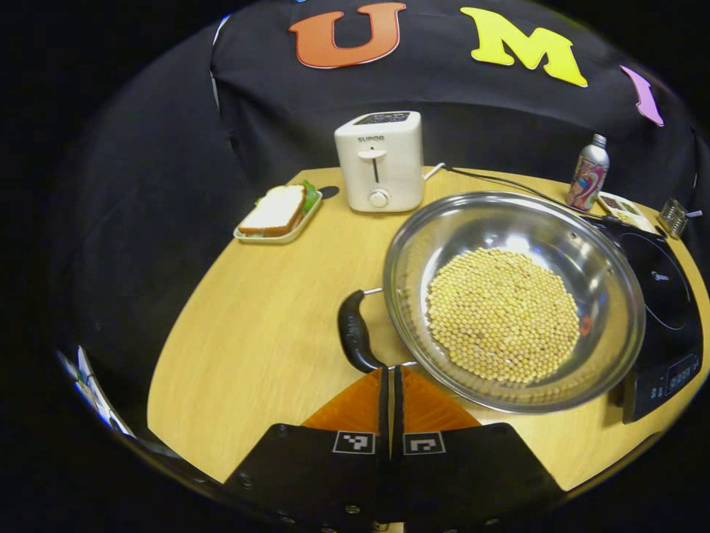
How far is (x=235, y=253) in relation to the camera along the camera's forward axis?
0.37m

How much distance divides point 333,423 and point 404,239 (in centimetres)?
18.4

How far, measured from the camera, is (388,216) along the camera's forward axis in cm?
36.0

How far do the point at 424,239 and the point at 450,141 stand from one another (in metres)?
0.44

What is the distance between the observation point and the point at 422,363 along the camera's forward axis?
0.14 meters

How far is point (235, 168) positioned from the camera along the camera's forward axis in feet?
1.90

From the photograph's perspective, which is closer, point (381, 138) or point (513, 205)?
point (513, 205)

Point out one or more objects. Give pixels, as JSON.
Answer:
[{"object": "cooktop", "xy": [659, 311]}]

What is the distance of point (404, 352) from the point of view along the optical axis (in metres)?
0.20

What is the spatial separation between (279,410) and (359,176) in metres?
0.34

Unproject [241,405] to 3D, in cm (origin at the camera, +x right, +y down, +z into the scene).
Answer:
(-12.9, 16.0, 18.7)

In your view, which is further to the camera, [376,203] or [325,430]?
[376,203]

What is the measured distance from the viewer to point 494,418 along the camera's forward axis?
134 mm

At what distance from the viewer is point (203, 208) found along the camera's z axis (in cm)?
54.4

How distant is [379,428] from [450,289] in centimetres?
18.7

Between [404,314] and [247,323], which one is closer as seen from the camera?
[404,314]

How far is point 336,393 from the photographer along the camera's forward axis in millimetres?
187

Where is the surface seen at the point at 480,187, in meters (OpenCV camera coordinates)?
(0.236, -0.177, 0.388)
